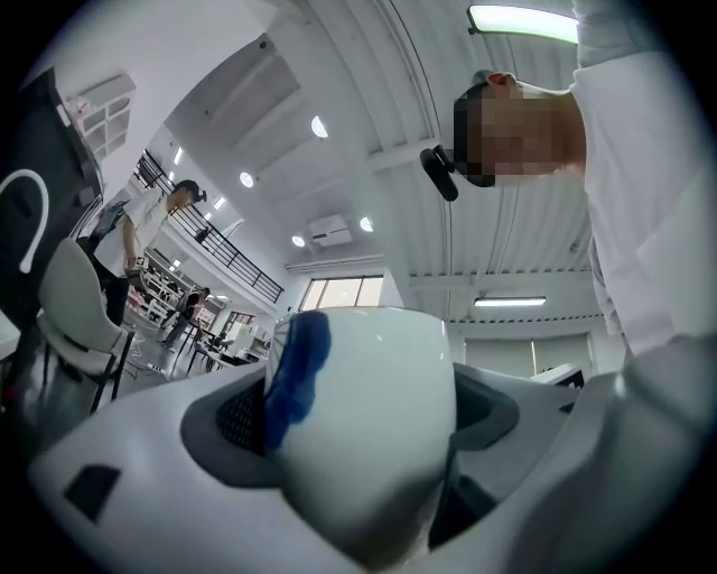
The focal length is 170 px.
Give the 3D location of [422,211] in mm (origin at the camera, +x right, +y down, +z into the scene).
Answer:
(716, -803, 1697)

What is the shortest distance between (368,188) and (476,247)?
1521 millimetres

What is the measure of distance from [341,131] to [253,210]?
6.11 meters

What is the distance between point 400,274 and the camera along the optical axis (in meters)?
2.32

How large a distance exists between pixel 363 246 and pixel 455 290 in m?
3.94

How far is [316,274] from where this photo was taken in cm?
707.0

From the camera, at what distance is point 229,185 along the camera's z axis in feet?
15.34

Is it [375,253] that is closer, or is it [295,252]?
[375,253]

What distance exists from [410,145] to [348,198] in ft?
12.94

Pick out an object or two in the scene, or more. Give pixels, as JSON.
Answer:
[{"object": "white mug", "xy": [376, 426]}]

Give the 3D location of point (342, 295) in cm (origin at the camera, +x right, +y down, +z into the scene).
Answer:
(-55.7, 39.5, 613.8)

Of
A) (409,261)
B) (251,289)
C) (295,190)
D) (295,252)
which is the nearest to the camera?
(409,261)

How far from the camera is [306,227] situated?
19.466 ft

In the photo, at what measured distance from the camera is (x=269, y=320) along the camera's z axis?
6.46 metres

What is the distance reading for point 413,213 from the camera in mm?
1755

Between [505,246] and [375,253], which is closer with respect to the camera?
[505,246]

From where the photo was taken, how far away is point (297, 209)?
5.35m

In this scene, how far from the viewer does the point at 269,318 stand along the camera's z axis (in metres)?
6.50
